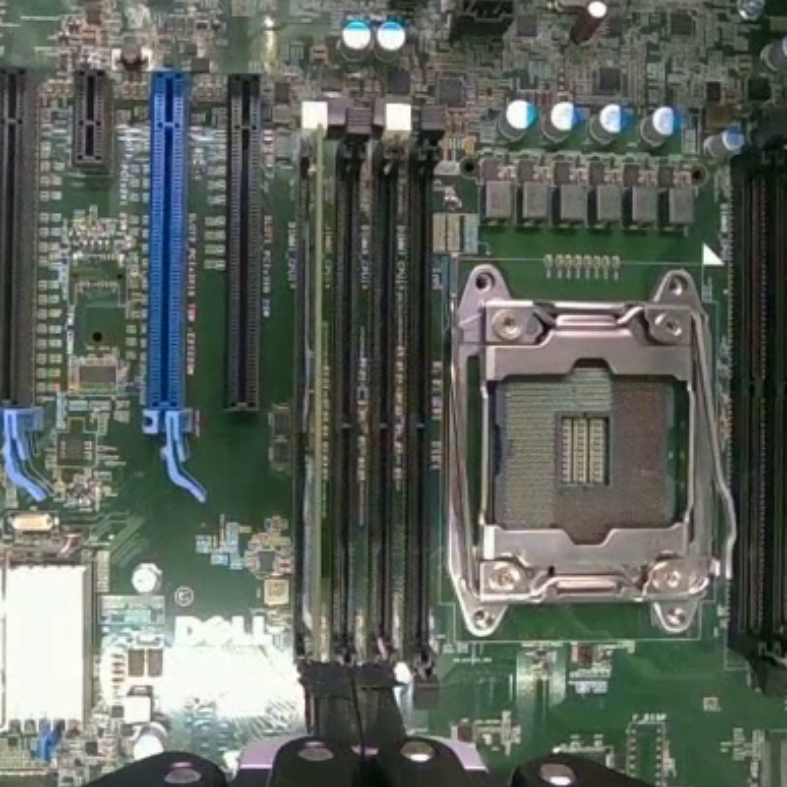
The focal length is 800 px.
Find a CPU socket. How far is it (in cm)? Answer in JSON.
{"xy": [582, 448], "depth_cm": 22.5}
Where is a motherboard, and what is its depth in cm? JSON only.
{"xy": [365, 285], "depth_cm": 22.4}
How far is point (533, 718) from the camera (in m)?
0.23
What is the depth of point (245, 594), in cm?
22.2
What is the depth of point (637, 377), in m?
0.23
